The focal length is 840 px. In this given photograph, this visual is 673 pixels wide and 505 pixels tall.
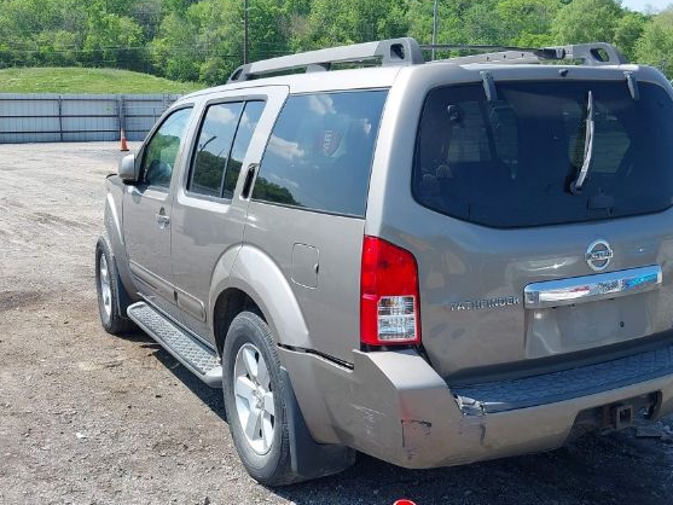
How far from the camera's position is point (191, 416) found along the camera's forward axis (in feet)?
17.0

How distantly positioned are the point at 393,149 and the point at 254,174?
3.63 feet

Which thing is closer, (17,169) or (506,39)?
(17,169)

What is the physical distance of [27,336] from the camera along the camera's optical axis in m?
7.00

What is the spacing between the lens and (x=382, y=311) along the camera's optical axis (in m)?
3.27

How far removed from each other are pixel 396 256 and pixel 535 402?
2.60 feet

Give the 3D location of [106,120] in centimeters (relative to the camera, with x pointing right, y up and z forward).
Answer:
(-1213, 699, 4444)

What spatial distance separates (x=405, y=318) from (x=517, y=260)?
0.51 m

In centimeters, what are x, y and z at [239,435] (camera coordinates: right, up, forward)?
(-50, -94, 429)

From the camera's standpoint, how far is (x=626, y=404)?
351 centimetres

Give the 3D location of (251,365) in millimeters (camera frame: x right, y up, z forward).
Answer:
(-418, -558, 4133)

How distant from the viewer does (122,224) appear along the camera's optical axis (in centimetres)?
630

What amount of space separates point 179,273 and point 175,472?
1.26 metres

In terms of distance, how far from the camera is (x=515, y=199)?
3.44 meters

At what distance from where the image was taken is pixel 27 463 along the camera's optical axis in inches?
177

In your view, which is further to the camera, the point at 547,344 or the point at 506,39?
the point at 506,39

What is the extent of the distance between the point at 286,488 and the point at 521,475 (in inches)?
46.6

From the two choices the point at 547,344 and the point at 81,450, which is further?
the point at 81,450

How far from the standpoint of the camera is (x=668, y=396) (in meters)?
3.67

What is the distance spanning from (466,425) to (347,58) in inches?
76.4

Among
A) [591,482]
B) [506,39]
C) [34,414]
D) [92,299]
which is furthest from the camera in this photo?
[506,39]

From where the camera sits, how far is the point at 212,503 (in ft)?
13.1

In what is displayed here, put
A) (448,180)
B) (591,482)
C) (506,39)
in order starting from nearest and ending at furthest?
(448,180) → (591,482) → (506,39)
